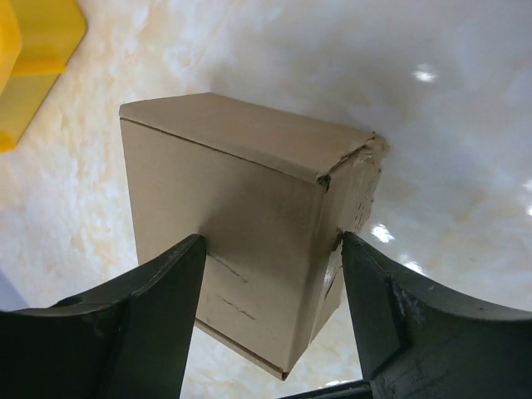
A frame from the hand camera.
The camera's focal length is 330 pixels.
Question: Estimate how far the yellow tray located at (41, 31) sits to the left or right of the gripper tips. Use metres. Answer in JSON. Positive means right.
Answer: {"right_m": -0.139}

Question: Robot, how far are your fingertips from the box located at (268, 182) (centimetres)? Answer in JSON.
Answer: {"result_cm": 4.4}

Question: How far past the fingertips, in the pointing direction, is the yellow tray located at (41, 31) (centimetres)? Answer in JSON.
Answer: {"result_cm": 11.8}

